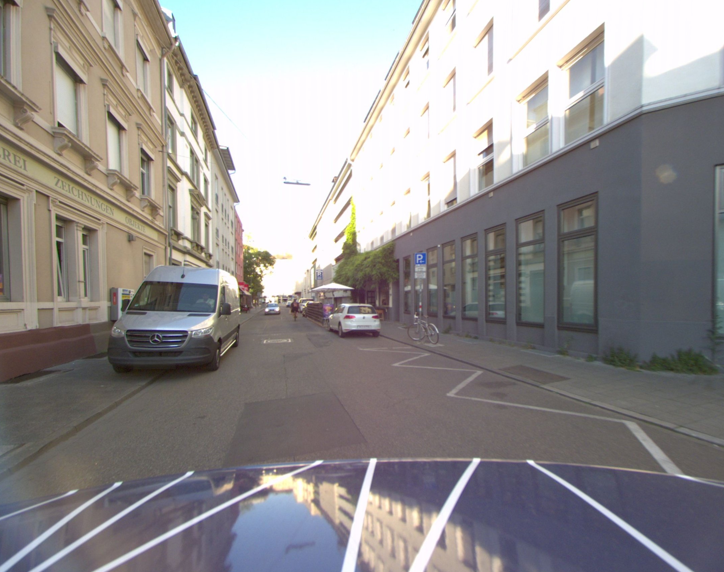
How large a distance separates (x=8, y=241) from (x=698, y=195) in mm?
13438

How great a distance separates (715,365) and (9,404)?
1210cm

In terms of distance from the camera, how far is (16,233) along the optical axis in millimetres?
6652

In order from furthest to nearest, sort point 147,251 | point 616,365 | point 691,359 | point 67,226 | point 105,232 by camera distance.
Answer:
1. point 147,251
2. point 105,232
3. point 67,226
4. point 616,365
5. point 691,359

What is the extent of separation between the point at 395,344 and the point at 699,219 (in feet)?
28.8

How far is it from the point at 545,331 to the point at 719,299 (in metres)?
3.21

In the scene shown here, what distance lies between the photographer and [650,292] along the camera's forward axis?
5.71 m

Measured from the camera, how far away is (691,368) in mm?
5353

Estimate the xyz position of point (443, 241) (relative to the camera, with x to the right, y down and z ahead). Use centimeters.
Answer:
(350, -190, 1316)

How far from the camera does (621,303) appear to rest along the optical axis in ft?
20.2

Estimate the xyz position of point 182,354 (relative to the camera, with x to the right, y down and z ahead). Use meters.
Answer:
(-3.64, 1.42, 6.28)

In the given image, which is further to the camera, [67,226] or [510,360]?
[67,226]

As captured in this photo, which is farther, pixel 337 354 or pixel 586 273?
pixel 337 354

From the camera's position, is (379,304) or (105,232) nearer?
(105,232)

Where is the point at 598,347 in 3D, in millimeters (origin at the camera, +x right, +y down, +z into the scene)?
(5339, 1383, 6592)

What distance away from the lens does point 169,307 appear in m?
8.26

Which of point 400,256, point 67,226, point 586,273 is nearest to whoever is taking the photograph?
point 586,273

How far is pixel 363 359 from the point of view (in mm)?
8588

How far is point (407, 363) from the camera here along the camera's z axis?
7976mm

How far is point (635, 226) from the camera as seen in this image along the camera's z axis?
5.96 metres

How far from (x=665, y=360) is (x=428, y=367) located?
182 inches

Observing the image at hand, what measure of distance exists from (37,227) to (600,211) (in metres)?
12.4

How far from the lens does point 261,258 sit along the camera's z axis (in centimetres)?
6334
